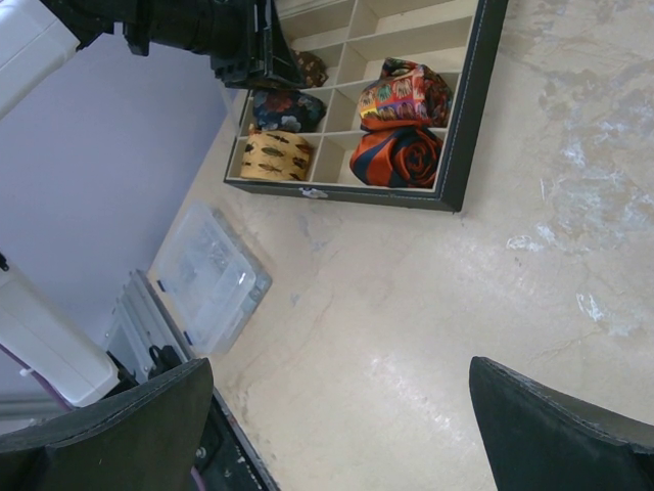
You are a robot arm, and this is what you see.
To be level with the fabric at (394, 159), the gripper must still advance 10.7 inches.
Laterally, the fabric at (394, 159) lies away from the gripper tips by 2.1 inches to the right.
